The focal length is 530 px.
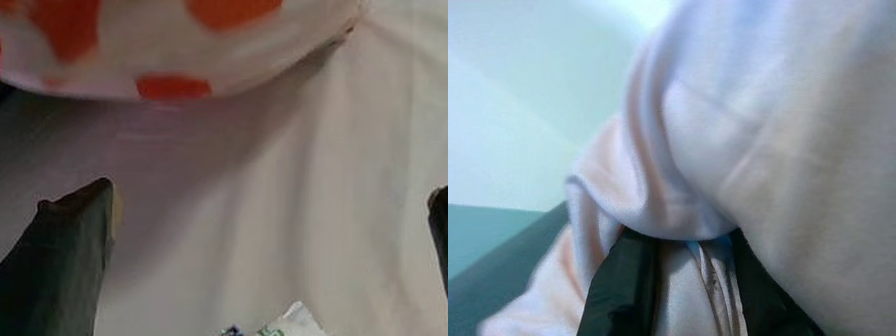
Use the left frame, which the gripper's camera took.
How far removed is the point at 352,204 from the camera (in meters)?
0.29

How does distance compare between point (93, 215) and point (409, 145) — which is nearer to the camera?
point (93, 215)

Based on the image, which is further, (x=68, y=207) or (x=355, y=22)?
(x=355, y=22)

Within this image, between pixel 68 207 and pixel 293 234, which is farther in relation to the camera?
pixel 293 234

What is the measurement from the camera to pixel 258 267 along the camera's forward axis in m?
0.27

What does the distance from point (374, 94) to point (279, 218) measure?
0.424 ft

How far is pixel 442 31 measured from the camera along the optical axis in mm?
414

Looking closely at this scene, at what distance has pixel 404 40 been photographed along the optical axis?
411 mm

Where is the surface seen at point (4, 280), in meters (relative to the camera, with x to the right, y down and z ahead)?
(-0.031, 0.016, 0.074)

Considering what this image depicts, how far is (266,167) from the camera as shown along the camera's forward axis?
0.33 metres

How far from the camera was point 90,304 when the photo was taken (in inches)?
3.59

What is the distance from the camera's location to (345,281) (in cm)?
25.5

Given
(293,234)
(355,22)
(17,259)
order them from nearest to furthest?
(17,259)
(293,234)
(355,22)

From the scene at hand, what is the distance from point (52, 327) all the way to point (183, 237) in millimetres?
229

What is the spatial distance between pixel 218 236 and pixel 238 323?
0.189ft

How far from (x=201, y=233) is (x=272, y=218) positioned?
41mm

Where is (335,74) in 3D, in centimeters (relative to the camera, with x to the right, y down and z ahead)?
(8.3, -6.9, 38.8)

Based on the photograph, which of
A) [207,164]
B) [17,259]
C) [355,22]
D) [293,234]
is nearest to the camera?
[17,259]

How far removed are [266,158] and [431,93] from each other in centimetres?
12.6

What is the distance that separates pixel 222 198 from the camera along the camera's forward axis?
31.6cm

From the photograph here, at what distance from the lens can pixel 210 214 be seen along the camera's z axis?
309mm

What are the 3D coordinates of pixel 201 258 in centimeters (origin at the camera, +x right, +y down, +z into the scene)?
(-1.2, 4.9, 28.6)

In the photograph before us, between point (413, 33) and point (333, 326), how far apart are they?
0.901ft
